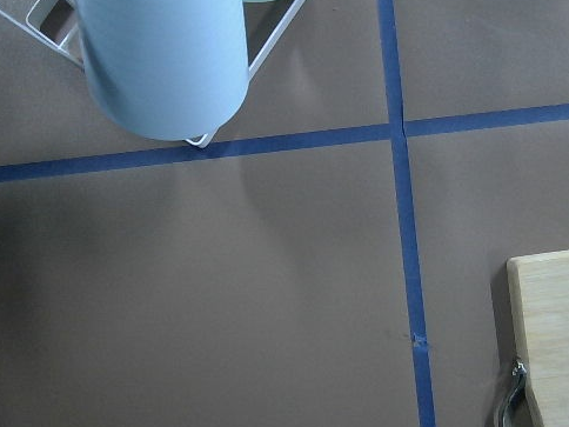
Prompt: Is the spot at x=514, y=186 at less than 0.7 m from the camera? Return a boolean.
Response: true

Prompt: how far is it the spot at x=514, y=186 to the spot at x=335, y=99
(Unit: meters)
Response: Roughly 0.125 m in a straight line.

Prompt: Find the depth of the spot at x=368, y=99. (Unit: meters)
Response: Close to 0.347 m.

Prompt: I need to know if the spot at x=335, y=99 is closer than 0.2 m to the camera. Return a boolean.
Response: false

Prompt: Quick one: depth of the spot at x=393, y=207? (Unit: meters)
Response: I'd estimate 0.344 m.

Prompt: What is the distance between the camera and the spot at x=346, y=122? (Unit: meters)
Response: About 0.347 m from the camera.

